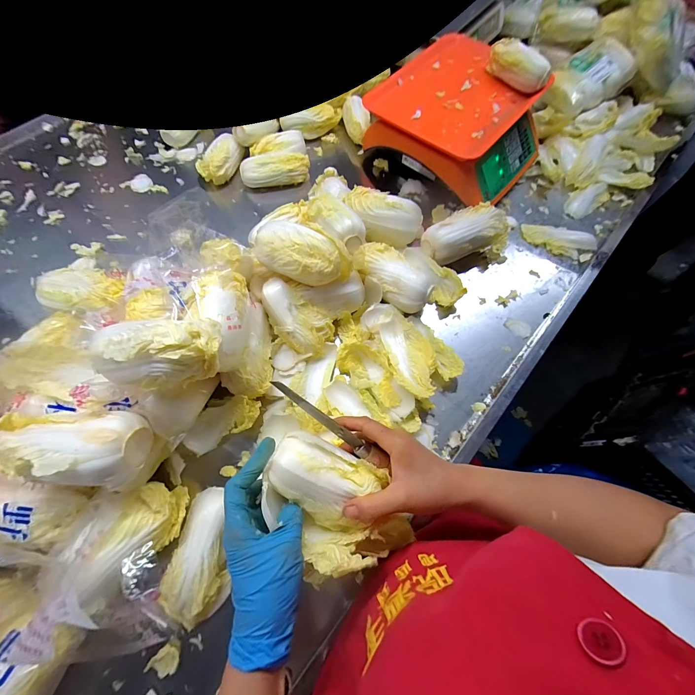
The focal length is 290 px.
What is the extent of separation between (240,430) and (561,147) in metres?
0.797

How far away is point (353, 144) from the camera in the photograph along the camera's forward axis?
648mm

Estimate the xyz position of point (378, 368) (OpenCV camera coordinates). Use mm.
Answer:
(46, 31, 439)

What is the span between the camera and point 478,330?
476 mm

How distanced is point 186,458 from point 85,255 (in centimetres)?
40.5

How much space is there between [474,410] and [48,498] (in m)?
0.532

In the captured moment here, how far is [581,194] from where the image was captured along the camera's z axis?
22.29 inches

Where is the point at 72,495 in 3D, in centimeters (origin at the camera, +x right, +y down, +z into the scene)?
(-31.2, 16.7, 33.3)

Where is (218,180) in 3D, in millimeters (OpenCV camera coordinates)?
(-250, -325, 569)

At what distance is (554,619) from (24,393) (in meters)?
0.550

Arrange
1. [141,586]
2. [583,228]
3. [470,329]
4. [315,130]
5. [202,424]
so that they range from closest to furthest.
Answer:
[141,586]
[202,424]
[470,329]
[583,228]
[315,130]

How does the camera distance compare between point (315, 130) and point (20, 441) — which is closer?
point (20, 441)

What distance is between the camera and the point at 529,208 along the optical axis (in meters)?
0.569

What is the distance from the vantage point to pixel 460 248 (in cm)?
47.8

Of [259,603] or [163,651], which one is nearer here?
[259,603]

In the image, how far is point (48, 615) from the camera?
0.810ft

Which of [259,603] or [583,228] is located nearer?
[259,603]

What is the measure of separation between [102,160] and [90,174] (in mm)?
45

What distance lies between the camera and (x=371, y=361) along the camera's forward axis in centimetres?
44.0

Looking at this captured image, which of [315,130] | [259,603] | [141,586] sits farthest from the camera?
[315,130]

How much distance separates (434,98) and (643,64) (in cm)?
47.0

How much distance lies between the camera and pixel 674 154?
578 mm

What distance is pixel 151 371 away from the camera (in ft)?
0.918
